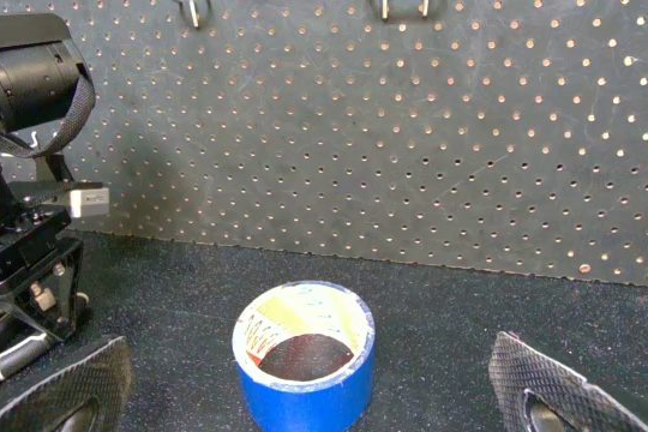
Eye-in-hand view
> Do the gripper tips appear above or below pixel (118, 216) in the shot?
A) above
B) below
B
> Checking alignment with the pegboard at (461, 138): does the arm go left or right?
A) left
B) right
B
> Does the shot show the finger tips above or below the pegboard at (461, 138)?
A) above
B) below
B
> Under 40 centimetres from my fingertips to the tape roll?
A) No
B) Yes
B
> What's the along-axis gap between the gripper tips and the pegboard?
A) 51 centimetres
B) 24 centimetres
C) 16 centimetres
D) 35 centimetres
B
